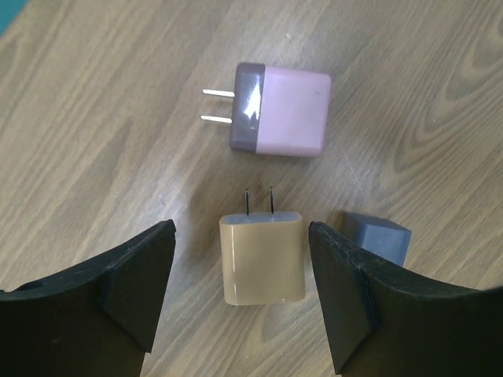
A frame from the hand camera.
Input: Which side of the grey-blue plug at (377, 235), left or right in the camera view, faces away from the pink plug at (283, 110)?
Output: right
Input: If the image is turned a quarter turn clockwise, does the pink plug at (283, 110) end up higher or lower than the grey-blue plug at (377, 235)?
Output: higher
